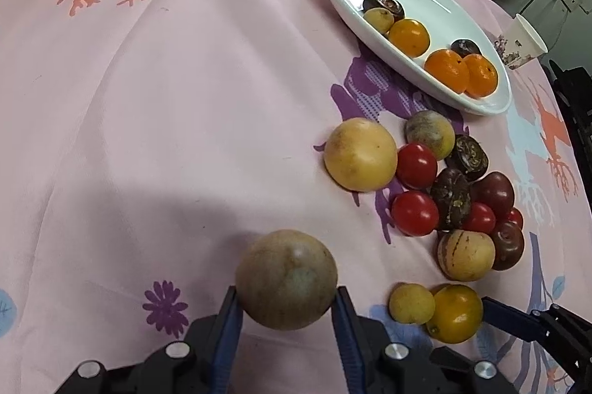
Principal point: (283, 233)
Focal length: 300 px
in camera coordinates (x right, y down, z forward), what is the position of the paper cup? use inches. (13.1, -9.6, 11.9)
